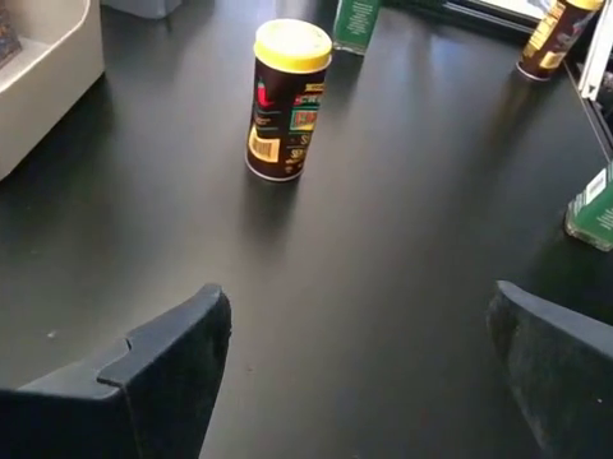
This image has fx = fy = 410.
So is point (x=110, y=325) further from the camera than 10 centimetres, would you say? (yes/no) yes
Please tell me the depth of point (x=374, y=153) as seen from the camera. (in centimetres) 37.6 centimetres
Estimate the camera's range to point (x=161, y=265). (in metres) 0.266 metres
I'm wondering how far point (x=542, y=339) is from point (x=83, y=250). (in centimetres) 26.1 centimetres
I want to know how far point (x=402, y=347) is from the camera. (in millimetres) 261 millimetres
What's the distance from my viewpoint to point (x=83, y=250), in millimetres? 263 millimetres
